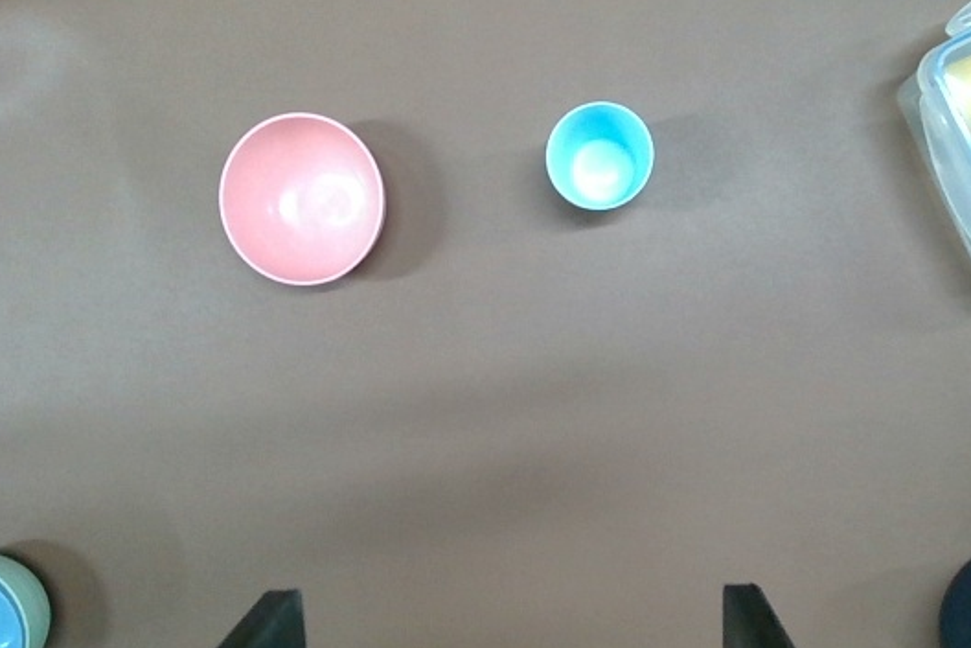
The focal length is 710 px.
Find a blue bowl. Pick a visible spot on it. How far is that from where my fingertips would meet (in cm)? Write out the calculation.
Where the fingertips would meet: at (516, 595), depth ≈ 16.4 cm
Blue bowl: at (602, 144), depth ≈ 56.9 cm
Ahead = object depth - fingertip depth = 56.9 - 16.4 = 40.5 cm
Right of the fingertips ≈ 4.2 cm
Down from the fingertips ≈ -21.3 cm
Total distance = sqrt(ahead^2 + right^2 + down^2) = sqrt(40.5^2 + 4.2^2 + (-21.3)^2) = 46.0 cm
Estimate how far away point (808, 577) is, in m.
0.602
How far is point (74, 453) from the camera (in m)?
0.652
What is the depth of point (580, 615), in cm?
62.2
